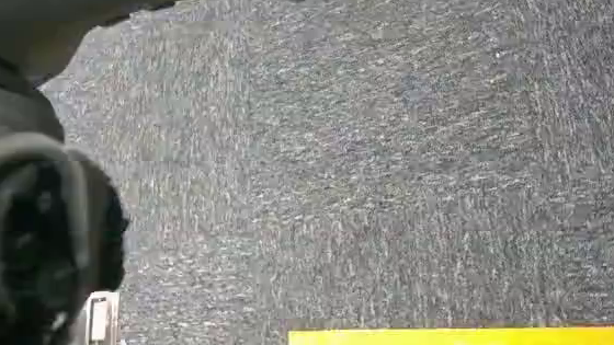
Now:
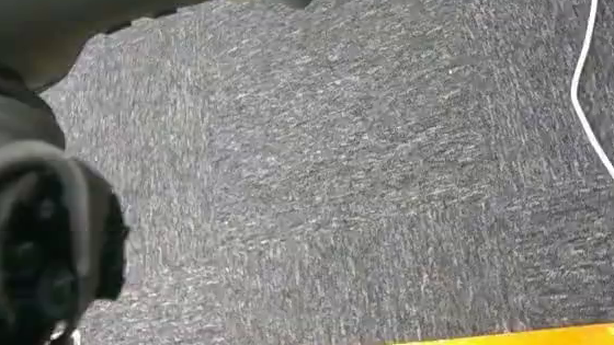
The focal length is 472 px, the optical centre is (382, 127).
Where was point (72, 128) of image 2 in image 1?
[119, 96]
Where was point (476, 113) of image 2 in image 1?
[522, 99]
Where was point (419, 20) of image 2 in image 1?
[467, 0]
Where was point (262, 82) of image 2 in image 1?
[303, 58]
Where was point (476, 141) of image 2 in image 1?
[521, 129]
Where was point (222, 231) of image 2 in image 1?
[257, 204]
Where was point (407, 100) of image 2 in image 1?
[450, 82]
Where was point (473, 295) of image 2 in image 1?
[508, 285]
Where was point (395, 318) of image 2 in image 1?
[426, 302]
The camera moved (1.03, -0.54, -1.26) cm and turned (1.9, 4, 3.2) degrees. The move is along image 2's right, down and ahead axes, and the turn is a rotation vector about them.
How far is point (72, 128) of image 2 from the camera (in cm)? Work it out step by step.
In image 1: (119, 96)
Lens distortion: small
Without the rotation = (119, 96) rotated by (-1.9, -4, -3.2) degrees = (73, 127)
Disparity in x = 73 − 72 = 1 px, too small to triangulate
Depth by eye ≈ 96.6 cm
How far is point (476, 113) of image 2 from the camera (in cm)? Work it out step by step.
In image 1: (522, 99)
Lens distortion: small
Without the rotation = (522, 99) rotated by (-1.9, -4, -3.2) degrees = (485, 108)
Disparity in x = 485 − 476 = 9 px, too small to triangulate
Depth by eye ≈ 60.7 cm
